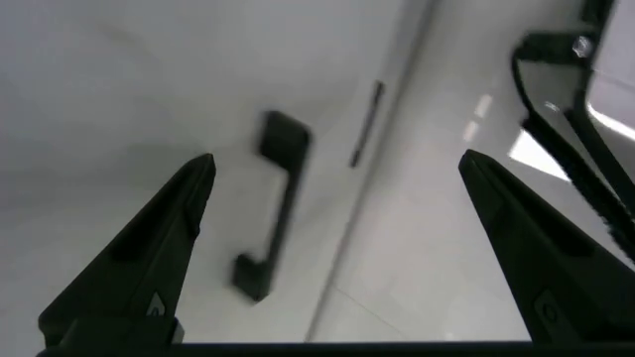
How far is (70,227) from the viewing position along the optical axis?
0.465 ft

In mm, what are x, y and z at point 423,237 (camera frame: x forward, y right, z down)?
(556, 178, 88)

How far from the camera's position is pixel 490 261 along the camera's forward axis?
1.661 ft

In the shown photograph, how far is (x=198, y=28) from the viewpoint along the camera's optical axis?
0.148 meters

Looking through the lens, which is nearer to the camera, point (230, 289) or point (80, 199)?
point (80, 199)

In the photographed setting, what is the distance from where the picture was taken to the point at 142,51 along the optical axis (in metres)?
0.133

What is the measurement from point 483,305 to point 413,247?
14.1 cm

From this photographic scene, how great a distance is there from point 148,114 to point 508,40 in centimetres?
46.0

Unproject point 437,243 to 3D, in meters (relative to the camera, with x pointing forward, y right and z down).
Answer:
(0.545, 0.198, 0.096)

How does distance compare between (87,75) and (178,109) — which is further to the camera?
(178,109)

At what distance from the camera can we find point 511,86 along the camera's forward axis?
0.437 meters

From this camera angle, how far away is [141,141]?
15.0 cm

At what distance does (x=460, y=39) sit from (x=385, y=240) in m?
0.345

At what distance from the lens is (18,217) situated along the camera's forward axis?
125 mm

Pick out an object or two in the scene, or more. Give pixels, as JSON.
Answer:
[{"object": "black handle", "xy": [286, 210]}]

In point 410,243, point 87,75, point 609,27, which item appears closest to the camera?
point 87,75

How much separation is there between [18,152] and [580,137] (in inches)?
13.46

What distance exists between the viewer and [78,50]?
117 millimetres
